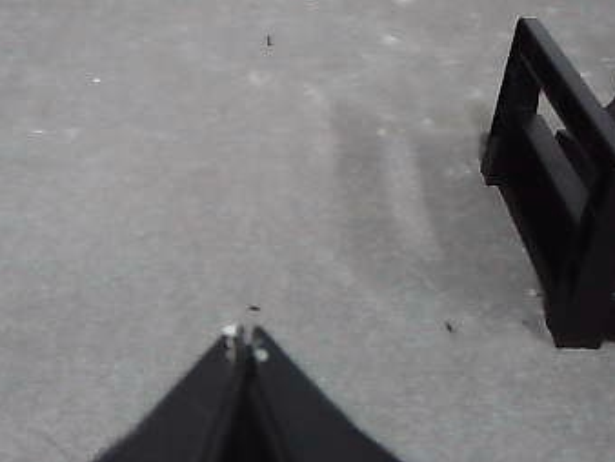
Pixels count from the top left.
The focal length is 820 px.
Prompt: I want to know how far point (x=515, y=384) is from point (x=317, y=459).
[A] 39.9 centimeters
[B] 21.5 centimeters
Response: [B]

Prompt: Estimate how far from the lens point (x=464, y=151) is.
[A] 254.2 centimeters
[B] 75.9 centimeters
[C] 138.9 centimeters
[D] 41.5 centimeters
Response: [D]

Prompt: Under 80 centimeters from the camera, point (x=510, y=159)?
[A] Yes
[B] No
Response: [A]

